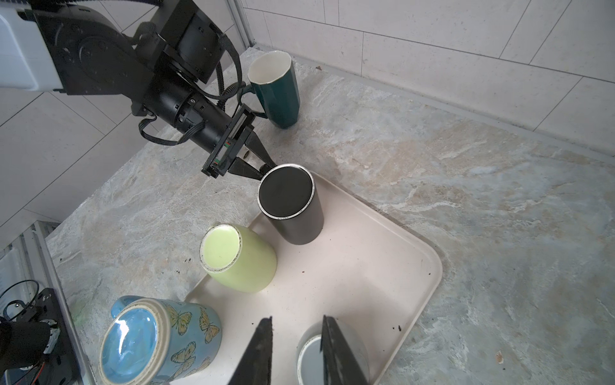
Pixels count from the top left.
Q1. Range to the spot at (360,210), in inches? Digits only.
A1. 13.7

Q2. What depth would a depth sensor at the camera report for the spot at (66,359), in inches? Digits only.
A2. 13.8

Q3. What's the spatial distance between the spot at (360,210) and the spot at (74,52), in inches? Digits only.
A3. 14.3

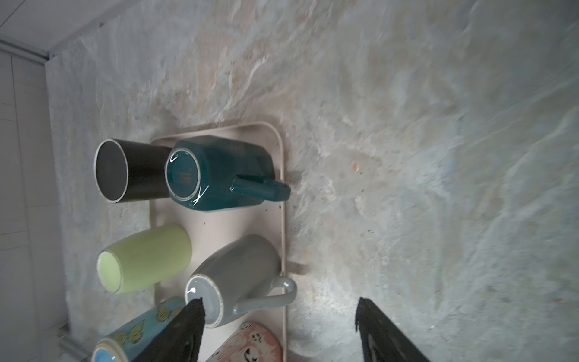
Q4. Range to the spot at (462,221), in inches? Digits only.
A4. 7.8

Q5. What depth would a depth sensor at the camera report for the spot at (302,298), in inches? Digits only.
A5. 10.9

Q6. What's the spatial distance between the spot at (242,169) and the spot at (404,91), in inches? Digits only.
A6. 7.3

